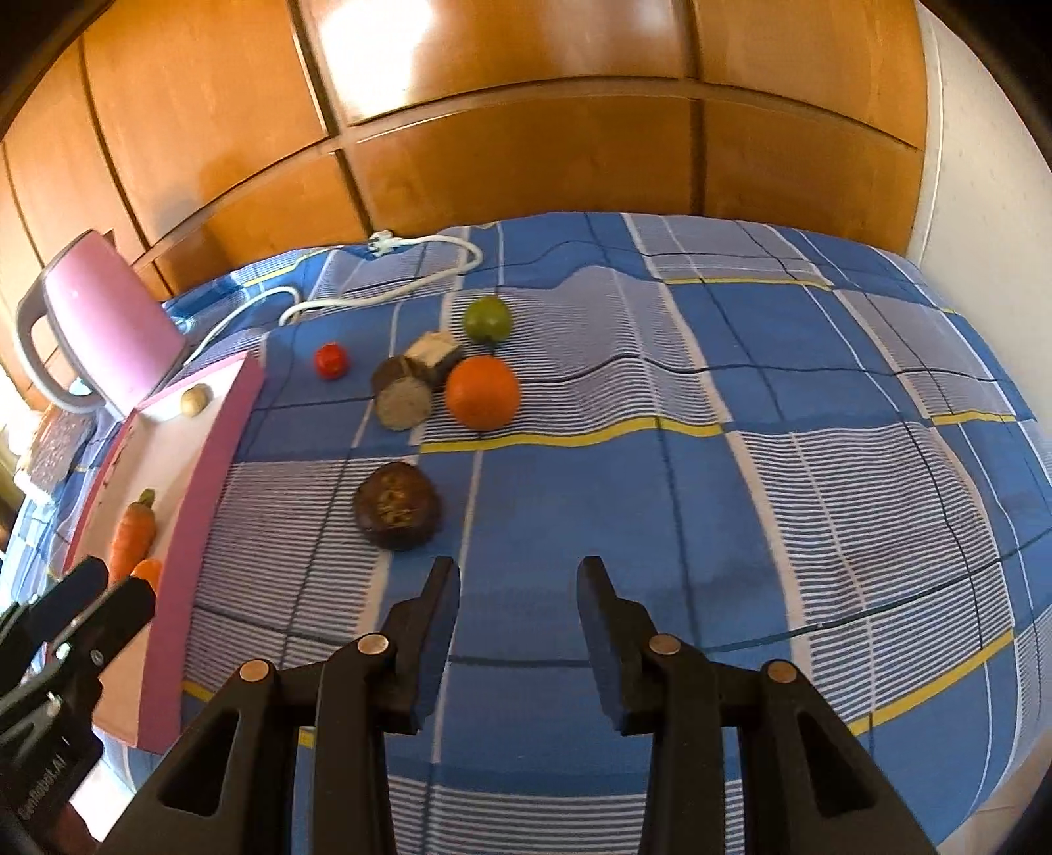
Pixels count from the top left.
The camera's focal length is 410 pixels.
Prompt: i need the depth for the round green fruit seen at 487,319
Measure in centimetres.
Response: The camera sees the round green fruit seen at 487,319 at a depth of 24.6 centimetres.

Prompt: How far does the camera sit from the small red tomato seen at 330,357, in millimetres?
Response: The small red tomato seen at 330,357 has a depth from the camera of 261 millimetres.

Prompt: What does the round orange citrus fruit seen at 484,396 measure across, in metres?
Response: To fit around the round orange citrus fruit seen at 484,396, the fingers should spread 0.038 metres.

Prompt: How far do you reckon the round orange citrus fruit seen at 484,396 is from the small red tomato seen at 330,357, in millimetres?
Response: Going straight from the round orange citrus fruit seen at 484,396 to the small red tomato seen at 330,357 covers 140 millimetres.

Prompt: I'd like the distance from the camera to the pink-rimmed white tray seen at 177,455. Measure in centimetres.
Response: From the viewpoint of this photo, the pink-rimmed white tray seen at 177,455 is 25.1 centimetres away.

